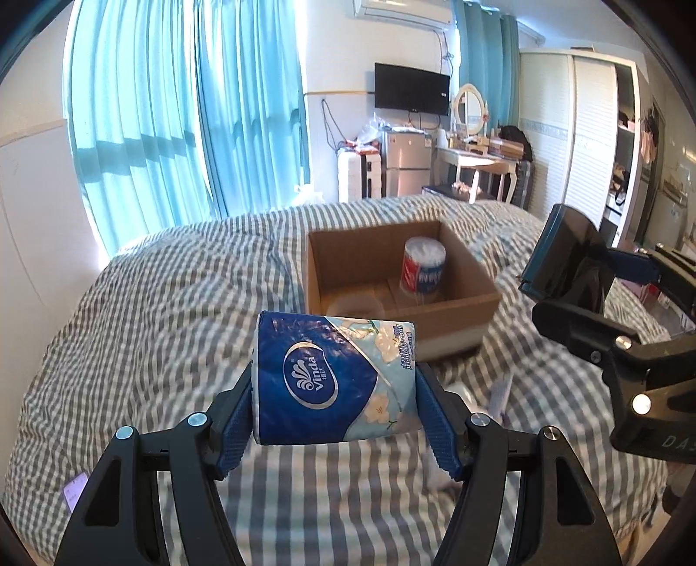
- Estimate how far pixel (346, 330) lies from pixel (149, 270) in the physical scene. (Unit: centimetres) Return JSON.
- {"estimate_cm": 50.4}
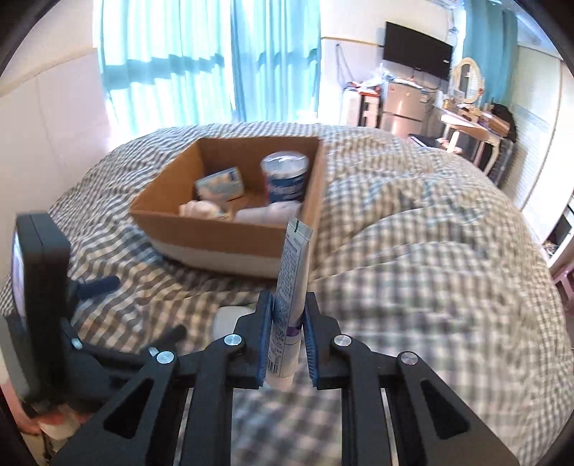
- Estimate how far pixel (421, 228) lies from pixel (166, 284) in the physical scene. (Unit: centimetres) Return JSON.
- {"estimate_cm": 34.9}
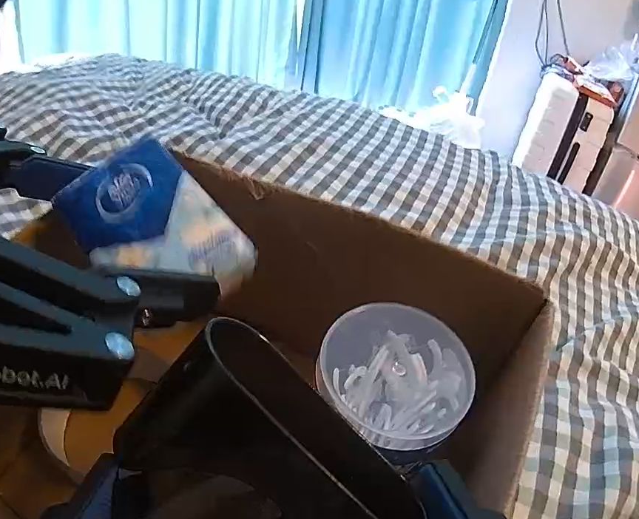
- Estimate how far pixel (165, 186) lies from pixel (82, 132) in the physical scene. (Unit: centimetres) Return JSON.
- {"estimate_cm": 29.5}
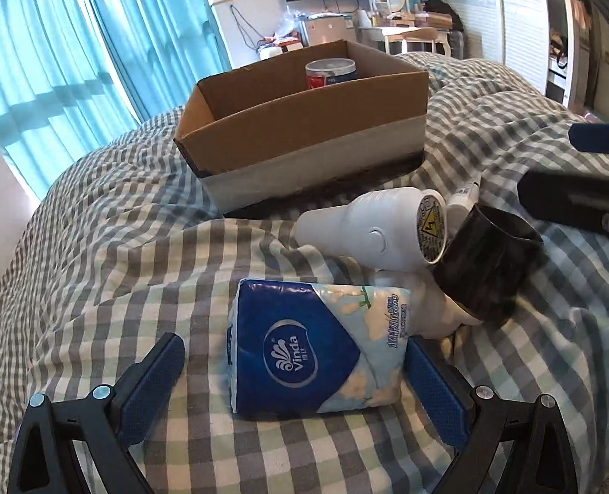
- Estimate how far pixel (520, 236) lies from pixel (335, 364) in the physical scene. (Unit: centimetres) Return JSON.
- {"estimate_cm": 13.5}
